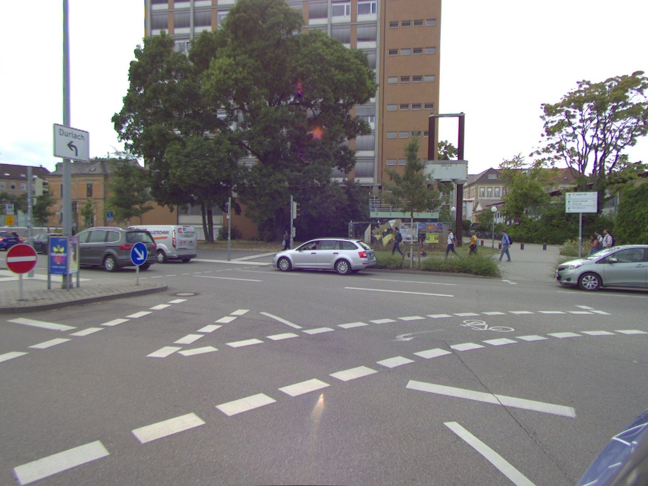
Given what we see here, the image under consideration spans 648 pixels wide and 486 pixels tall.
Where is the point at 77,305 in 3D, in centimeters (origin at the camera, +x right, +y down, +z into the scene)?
(-503, 123, 796)

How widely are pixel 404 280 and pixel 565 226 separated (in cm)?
3804

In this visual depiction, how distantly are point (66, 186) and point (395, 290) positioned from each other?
268 feet

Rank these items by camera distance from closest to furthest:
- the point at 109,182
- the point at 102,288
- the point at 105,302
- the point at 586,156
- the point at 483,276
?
the point at 105,302 → the point at 102,288 → the point at 483,276 → the point at 109,182 → the point at 586,156

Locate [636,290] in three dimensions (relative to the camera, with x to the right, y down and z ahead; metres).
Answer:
(9.76, 1.43, 13.18)

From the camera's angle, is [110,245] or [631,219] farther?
[631,219]

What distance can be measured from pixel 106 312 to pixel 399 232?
18559 millimetres

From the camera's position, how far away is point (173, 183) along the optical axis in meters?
30.4

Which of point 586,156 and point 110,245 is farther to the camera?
point 586,156

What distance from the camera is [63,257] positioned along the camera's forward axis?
53.0ft

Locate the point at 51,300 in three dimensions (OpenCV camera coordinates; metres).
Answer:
(-5.42, 1.10, 7.73)

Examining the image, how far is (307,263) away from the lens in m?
17.0

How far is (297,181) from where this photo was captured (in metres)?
30.2

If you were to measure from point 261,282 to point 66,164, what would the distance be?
81823 mm

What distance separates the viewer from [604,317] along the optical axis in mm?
8298

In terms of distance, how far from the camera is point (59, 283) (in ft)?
33.3

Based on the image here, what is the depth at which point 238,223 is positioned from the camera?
45.1m

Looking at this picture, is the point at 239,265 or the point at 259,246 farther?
the point at 259,246

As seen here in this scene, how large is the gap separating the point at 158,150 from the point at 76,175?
1949 inches

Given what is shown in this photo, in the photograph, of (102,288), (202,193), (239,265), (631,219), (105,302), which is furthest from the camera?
(631,219)

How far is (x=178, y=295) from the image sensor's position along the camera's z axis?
9.51 metres

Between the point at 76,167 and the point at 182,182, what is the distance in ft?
205

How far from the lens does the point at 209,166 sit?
2684 centimetres
